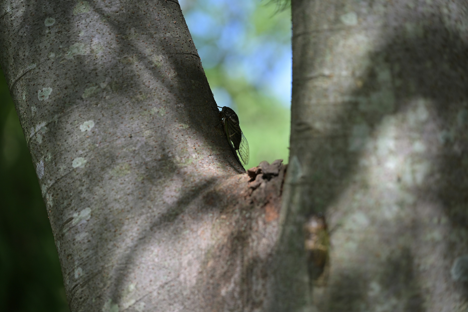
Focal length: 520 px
1. Pixel <440, 78> and the cicada at <234, 134>: distance? I need it in millimeters. Answer in JSON.
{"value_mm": 175}
2. Which of these is closer to the viewer: the cicada at <234, 134> or pixel <441, 159>? Answer in JSON.
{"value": "pixel <441, 159>"}
3. depth of pixel <440, 78>
I need it in millimeters. Answer in JSON.
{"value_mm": 235}
